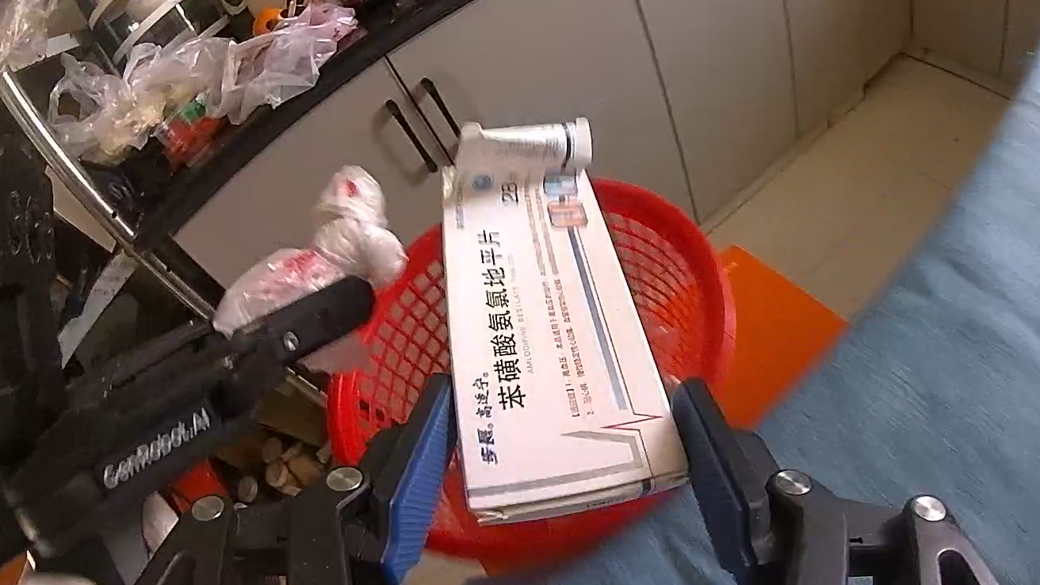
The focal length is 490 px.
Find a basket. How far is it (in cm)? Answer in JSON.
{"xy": [676, 251], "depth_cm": 23.0}
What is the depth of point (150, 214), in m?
0.49
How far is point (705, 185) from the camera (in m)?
1.03
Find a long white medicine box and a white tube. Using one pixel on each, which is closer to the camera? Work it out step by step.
Long white medicine box: pixel (557, 346), depth ≈ 11.7 cm
White tube: pixel (533, 144), depth ≈ 14.9 cm
Depths: 11.7 < 14.9
Answer: long white medicine box
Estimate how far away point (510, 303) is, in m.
0.12
